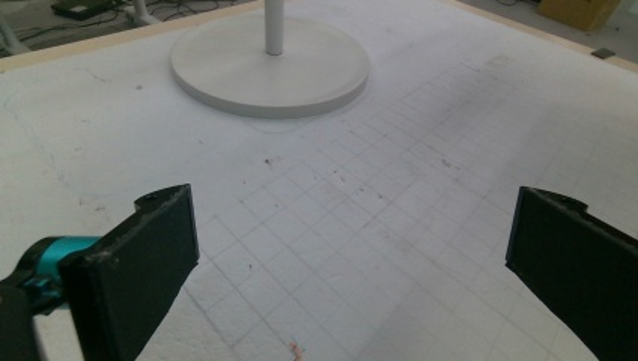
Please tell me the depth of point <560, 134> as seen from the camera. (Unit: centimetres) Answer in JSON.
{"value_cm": 31.7}
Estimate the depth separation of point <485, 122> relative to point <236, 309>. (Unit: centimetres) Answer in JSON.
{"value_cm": 14.5}
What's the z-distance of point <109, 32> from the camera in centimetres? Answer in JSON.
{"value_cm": 160.8}
